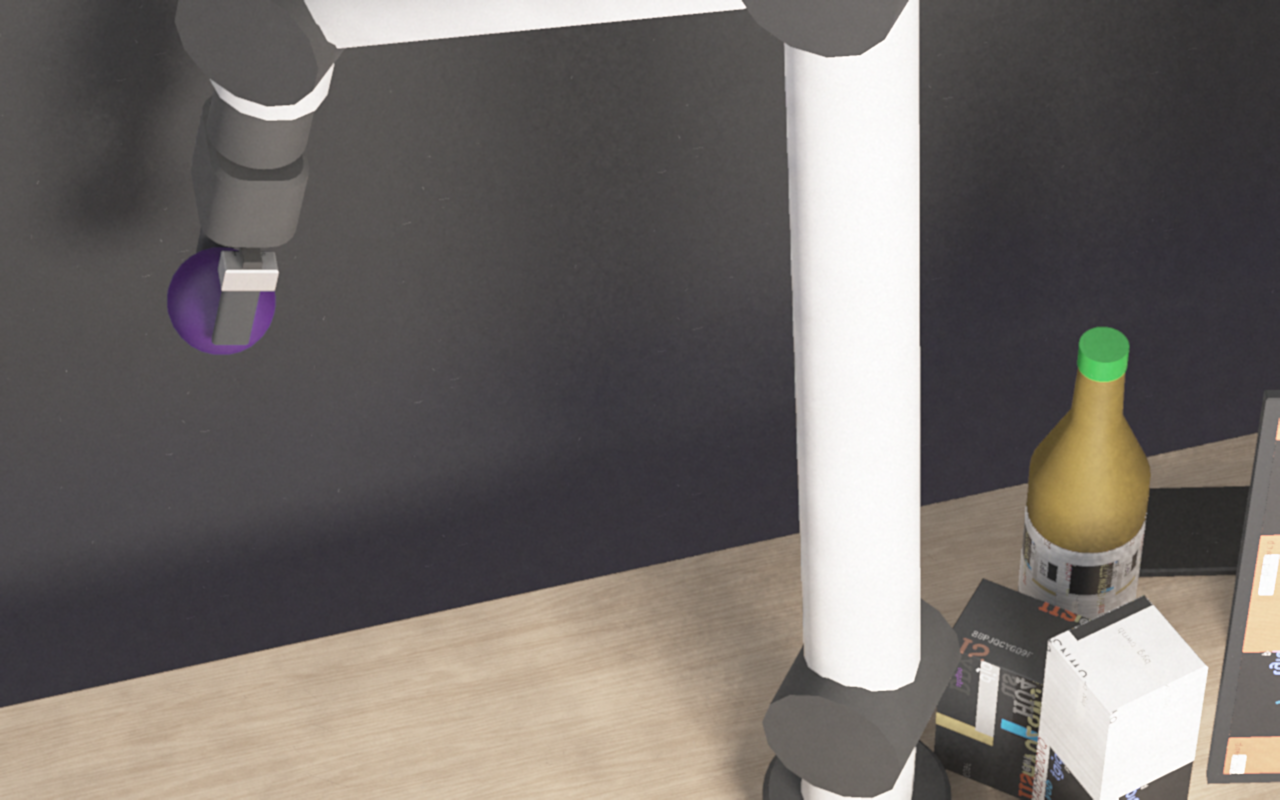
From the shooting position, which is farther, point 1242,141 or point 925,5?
point 1242,141

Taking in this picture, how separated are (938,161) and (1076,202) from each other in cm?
12.5

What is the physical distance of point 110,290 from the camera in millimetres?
2773

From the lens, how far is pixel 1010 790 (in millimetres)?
2730

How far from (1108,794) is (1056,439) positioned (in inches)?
8.83

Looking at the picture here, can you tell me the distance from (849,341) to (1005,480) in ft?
2.773

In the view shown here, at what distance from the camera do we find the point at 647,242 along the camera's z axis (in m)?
2.881

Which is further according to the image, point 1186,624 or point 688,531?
point 688,531

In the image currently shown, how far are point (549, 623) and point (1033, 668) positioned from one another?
35.8 centimetres

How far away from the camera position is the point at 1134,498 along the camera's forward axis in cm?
265.4

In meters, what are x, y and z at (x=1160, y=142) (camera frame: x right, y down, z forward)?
(0.361, -0.179, 2.952)

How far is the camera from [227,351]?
2615mm

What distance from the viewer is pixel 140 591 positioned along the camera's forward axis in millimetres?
2995

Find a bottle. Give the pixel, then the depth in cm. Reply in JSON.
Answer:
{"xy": [1087, 492], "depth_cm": 264.2}

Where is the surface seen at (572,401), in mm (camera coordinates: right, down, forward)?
(-47, 1, 2977)

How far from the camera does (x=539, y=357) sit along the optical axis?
2.934 meters

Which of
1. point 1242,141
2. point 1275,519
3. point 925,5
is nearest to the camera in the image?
point 1275,519

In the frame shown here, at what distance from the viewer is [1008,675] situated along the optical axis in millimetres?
2649
